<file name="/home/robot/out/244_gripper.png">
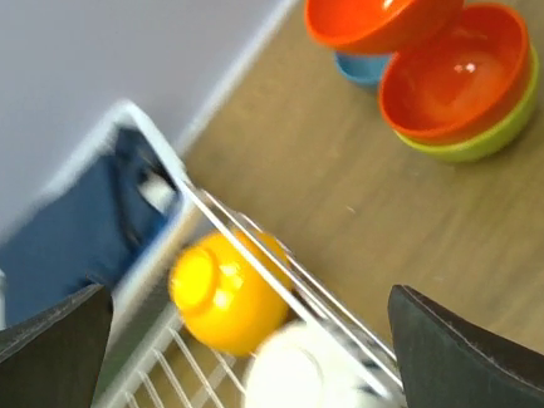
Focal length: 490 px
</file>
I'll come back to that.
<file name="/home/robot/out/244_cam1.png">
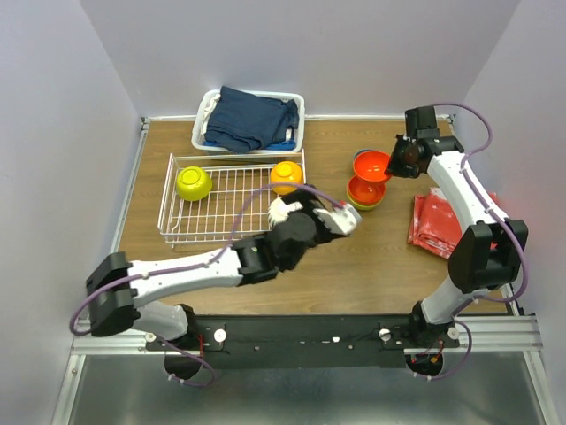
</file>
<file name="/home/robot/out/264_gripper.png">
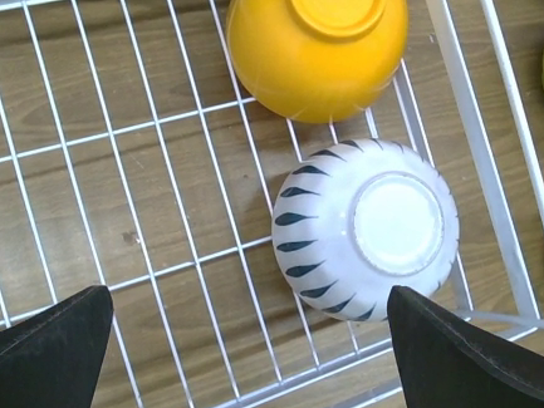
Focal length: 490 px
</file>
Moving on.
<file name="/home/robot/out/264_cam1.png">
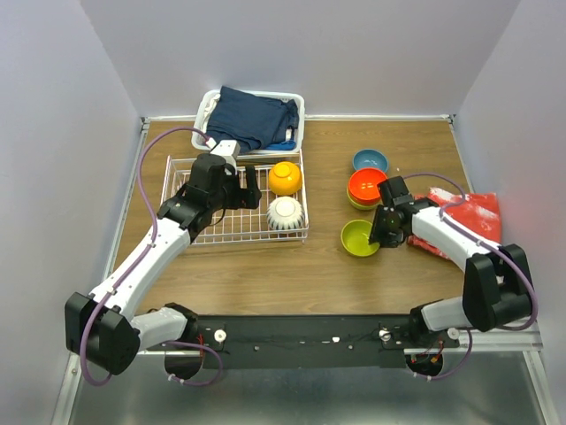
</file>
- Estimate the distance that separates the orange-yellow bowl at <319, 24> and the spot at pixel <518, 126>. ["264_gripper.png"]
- approximately 11.0cm
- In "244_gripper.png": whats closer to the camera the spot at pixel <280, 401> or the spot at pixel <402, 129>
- the spot at pixel <280, 401>
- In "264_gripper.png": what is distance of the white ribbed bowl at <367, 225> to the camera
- approximately 25.7cm
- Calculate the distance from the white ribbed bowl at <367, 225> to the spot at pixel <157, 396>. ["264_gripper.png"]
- approximately 17.7cm
